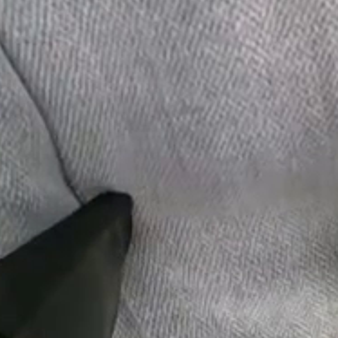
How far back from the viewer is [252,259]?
111 mm

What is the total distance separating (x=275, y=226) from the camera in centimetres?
10.8

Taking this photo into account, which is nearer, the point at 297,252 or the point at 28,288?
the point at 28,288

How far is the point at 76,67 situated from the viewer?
0.093 meters

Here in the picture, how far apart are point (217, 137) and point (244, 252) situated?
2.5 cm

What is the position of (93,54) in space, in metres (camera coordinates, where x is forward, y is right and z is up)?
(0.092, -0.012, 0.018)

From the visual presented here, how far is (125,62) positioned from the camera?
0.093m

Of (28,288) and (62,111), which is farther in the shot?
(62,111)

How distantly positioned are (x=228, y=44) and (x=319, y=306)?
58 millimetres

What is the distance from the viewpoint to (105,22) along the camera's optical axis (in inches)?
3.54

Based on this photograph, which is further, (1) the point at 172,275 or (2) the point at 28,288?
(1) the point at 172,275

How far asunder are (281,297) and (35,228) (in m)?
0.049

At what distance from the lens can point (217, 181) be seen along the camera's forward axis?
103 mm

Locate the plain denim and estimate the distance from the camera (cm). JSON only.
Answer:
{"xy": [242, 136], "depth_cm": 9.7}

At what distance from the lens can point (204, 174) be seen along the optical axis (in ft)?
0.334

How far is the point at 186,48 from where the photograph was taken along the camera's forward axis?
0.091 meters

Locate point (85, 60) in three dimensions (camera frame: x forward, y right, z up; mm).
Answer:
(93, -13, 17)
